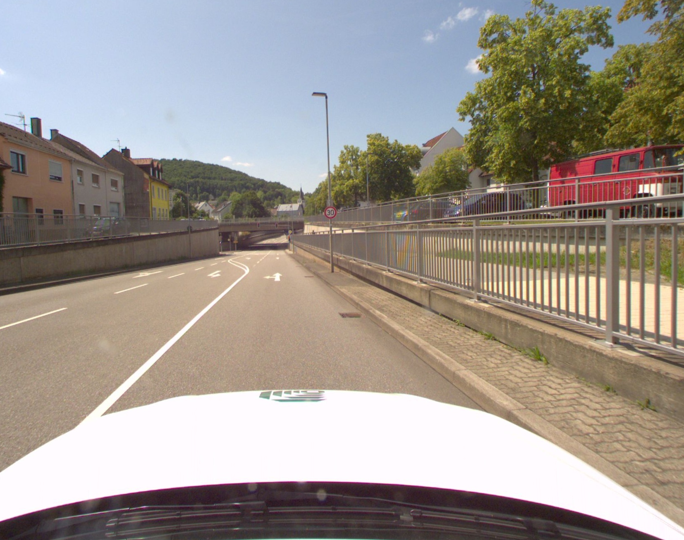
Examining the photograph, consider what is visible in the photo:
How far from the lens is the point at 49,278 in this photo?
15516 millimetres

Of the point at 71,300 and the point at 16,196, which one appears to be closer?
the point at 71,300

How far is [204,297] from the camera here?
36.8ft

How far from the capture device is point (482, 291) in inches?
251

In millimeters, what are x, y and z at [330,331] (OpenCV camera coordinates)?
(-239, 1038, 7060)

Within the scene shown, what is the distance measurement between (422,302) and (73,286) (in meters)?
13.2

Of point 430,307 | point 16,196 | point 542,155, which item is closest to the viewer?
point 430,307

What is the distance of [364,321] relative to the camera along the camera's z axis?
8.03 meters

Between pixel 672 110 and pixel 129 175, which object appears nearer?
pixel 672 110

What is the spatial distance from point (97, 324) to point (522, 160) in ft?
62.0

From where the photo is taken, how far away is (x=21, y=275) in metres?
13.7

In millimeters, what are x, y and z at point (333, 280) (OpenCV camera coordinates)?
(-372, 353, 15100)

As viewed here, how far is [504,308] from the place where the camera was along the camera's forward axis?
5.99 meters

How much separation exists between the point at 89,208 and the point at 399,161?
91.3ft

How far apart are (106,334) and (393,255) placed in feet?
22.7

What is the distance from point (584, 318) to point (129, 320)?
746cm

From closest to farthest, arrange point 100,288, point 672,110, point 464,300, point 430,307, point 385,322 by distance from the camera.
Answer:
point 464,300
point 385,322
point 430,307
point 672,110
point 100,288

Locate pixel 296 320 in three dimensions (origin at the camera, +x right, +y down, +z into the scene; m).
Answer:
(-0.92, 0.97, 7.89)

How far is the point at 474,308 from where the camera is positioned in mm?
6160

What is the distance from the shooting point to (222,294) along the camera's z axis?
468 inches

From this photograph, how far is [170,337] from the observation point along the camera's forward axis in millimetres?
6360

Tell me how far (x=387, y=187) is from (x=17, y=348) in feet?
95.5

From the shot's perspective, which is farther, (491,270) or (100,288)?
(100,288)
